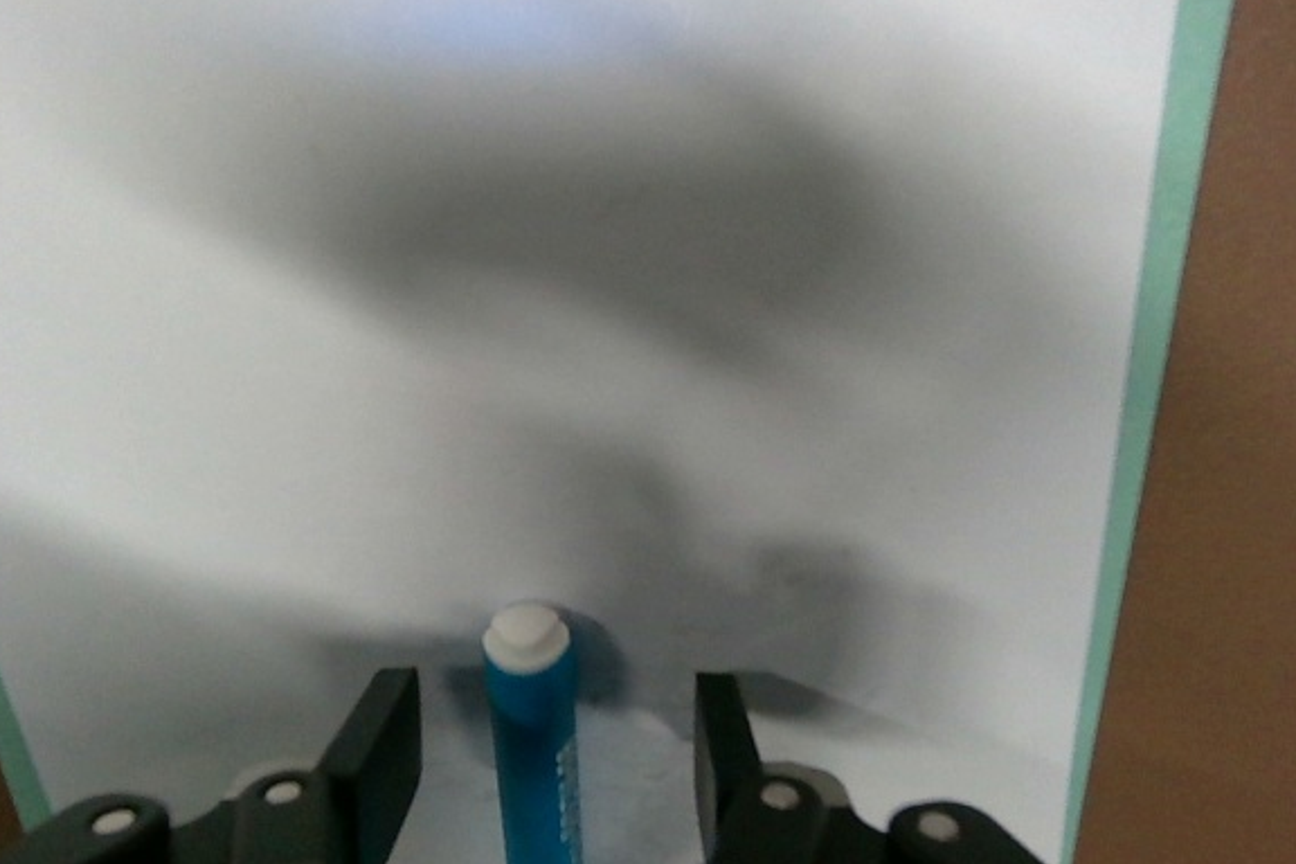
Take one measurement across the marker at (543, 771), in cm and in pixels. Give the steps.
Physical size ≈ 1.4 cm
Opposite edges: (498, 775), (577, 769)
Size in pixels = √((577 − 498)² + (775 − 769)²) = 79 px
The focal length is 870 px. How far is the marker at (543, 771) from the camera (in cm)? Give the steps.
Distance from the camera = focal length × physical size / size in pixels = 870 × 1.4 / 79 = 15.4 cm
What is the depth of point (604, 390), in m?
0.143
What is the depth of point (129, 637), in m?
0.168
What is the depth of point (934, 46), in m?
0.122
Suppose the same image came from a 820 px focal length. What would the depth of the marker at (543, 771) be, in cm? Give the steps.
Distance from the camera = focal length × physical size / size in pixels = 820 × 1.4 / 79 = 14.5 cm
